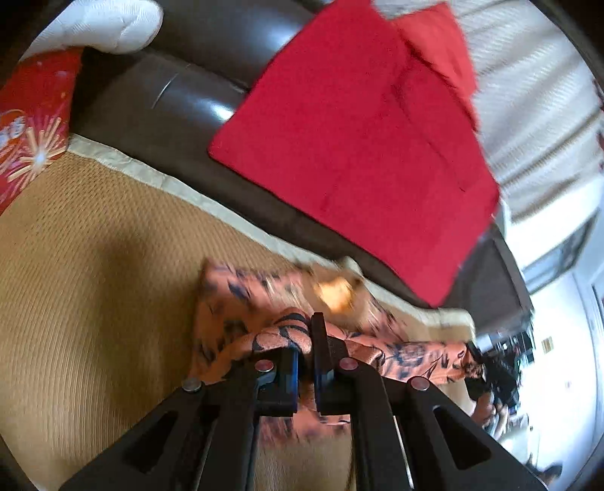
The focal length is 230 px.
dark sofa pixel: (196, 94)
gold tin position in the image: gold tin not found
